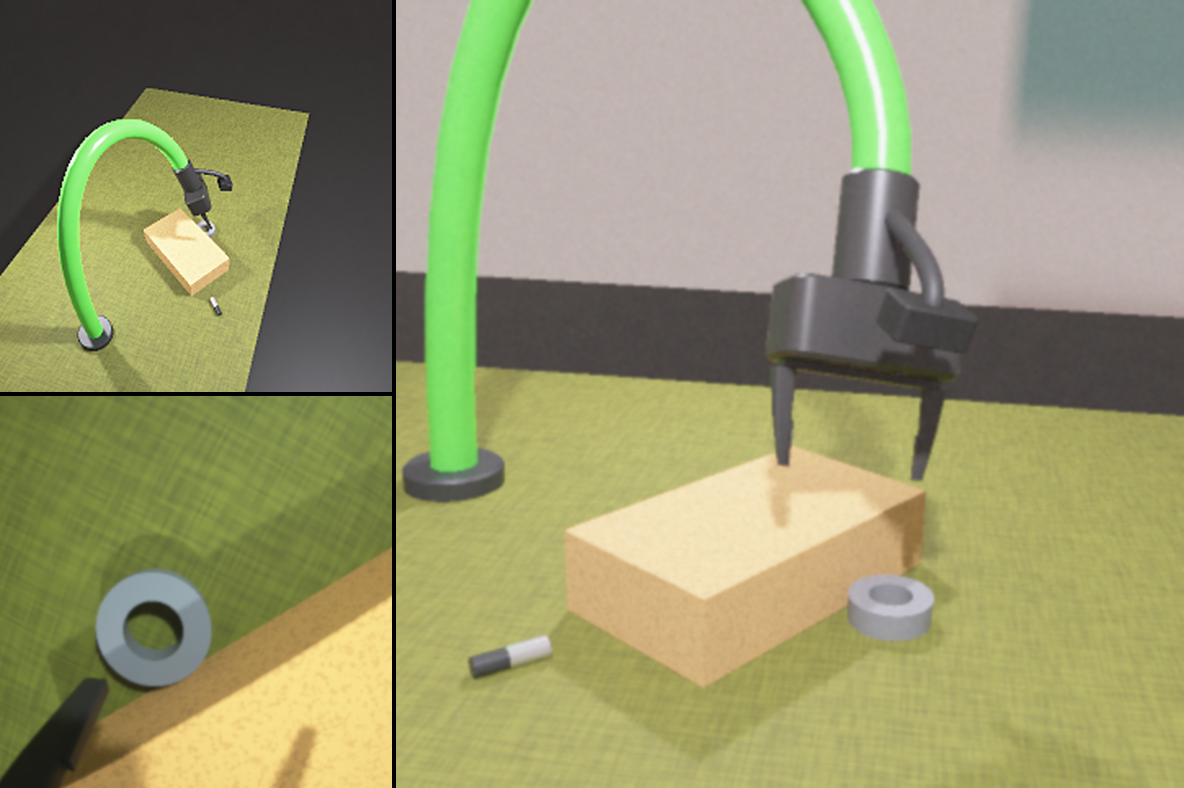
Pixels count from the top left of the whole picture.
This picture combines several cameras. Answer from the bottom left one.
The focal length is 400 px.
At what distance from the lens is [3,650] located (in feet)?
0.74

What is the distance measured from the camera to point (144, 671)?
8.24 inches

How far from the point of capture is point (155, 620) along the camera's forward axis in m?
0.22

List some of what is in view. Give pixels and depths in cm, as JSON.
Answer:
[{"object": "box", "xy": [294, 739], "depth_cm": 17.0}]

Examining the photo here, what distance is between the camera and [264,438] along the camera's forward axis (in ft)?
0.69
